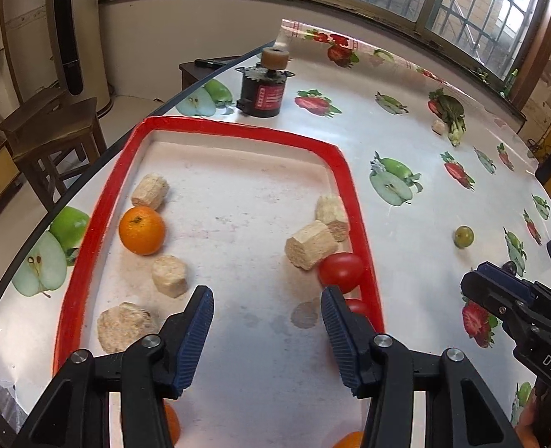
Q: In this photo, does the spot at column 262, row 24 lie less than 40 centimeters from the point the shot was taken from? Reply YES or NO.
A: NO.
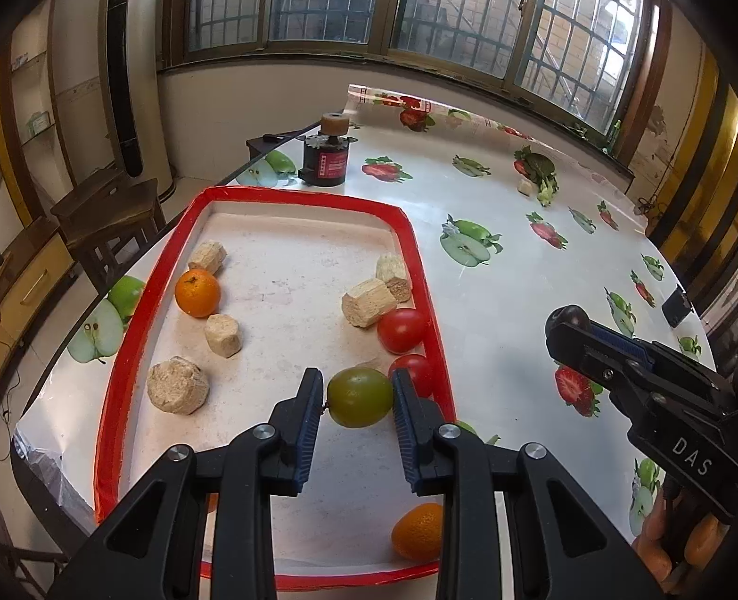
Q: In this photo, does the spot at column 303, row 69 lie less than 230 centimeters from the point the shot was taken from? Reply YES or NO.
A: YES.
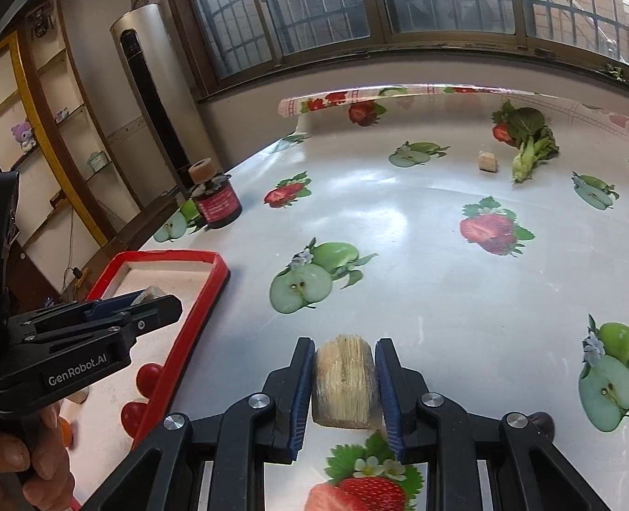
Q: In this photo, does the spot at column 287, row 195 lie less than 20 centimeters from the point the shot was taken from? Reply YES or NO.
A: NO.
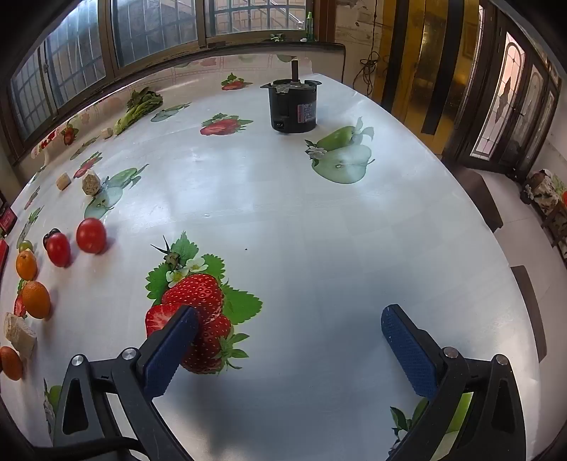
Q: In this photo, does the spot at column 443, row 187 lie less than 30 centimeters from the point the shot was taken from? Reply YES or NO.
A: YES.
